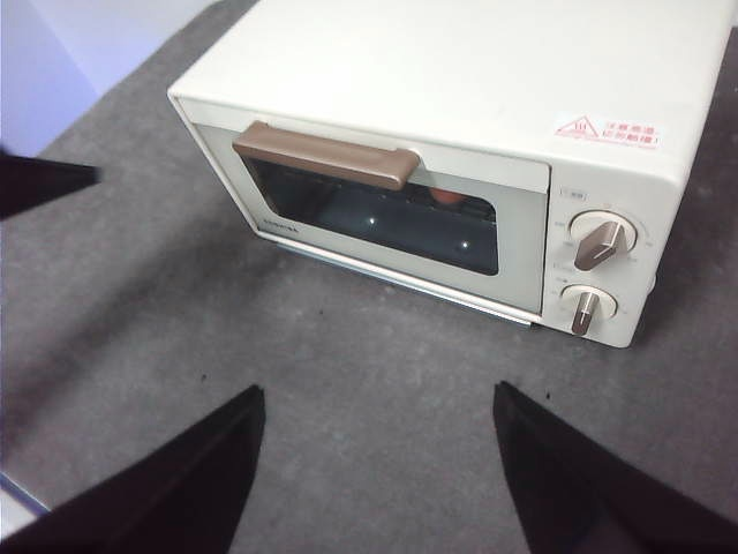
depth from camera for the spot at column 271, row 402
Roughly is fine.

45 centimetres

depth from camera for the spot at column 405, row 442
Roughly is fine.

41 centimetres

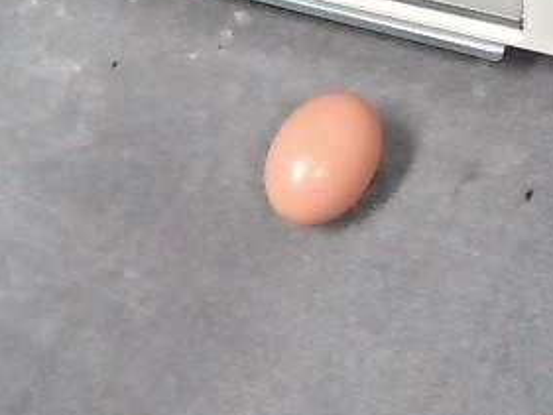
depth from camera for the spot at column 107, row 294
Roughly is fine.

39 centimetres

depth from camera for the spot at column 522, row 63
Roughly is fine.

39 centimetres

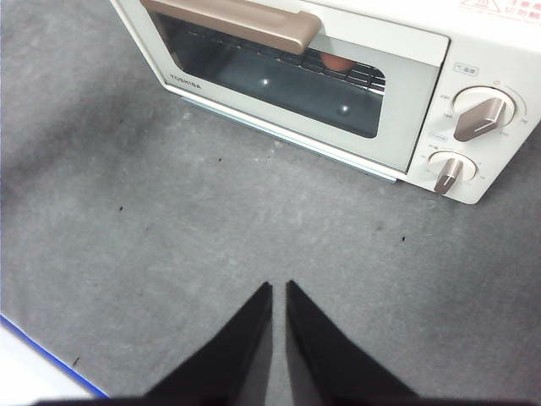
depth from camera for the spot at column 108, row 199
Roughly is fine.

44 centimetres

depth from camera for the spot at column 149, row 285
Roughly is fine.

39 centimetres

